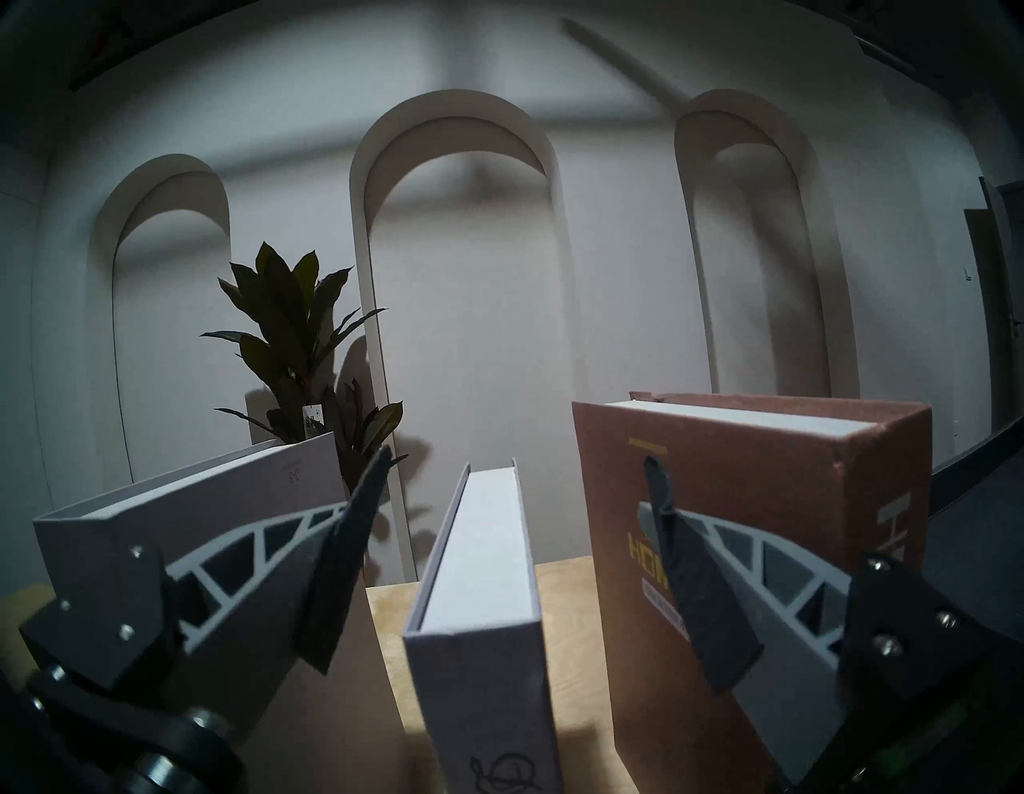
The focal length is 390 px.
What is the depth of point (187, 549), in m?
0.105
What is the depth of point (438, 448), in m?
1.623
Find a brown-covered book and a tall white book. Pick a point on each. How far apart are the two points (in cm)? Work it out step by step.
Brown-covered book: pixel (830, 475), depth ≈ 7.2 cm
Tall white book: pixel (474, 638), depth ≈ 7.7 cm
Offset in the image plane ≈ 8.1 cm
Depth offset = 7.7 − 7.2 = 0.5 cm
Total distance = √(offset in the image plane² + depth offset²) = √(8.1² + 0.5²) = 8.1 cm
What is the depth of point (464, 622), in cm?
8.1
